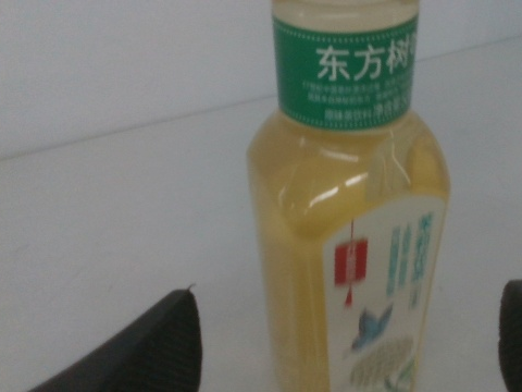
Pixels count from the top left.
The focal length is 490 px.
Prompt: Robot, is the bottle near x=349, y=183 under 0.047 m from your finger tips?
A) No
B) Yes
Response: A) No

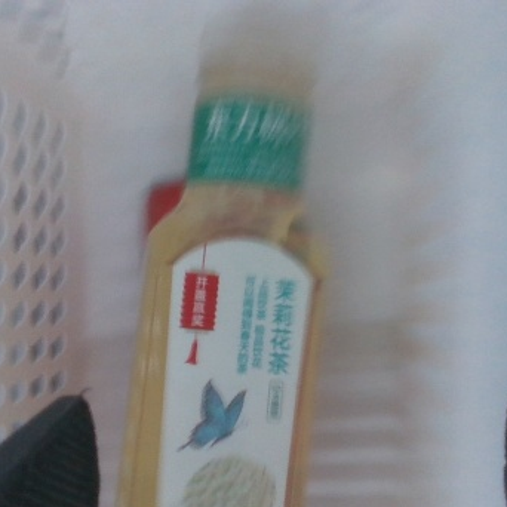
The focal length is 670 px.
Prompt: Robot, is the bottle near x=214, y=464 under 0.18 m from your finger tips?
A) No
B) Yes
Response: B) Yes

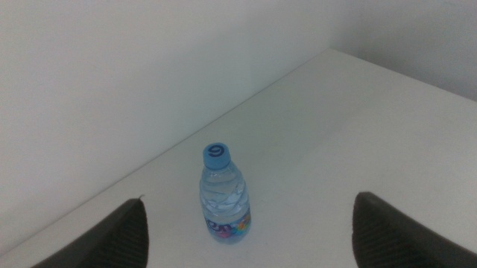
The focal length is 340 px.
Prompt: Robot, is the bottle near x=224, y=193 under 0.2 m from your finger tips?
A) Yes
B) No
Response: B) No

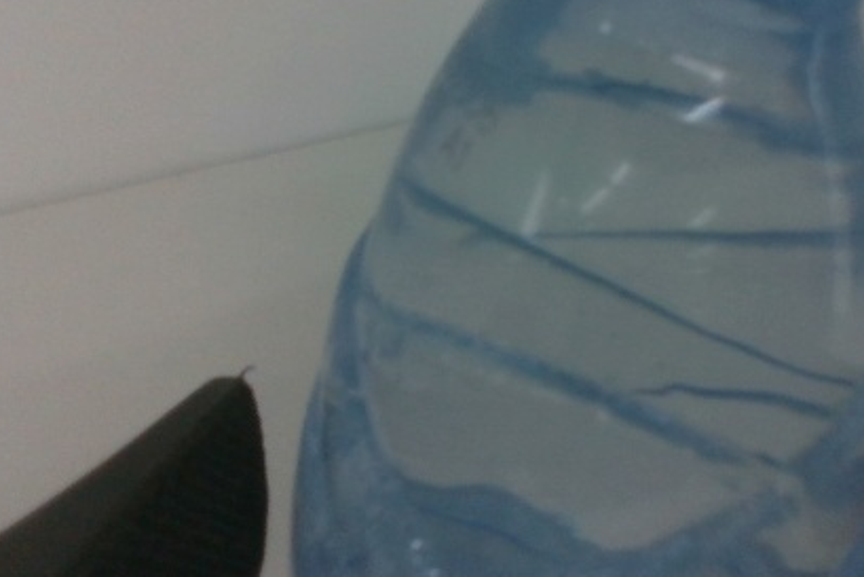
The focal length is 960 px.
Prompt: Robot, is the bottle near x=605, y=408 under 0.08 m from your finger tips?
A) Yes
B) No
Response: B) No

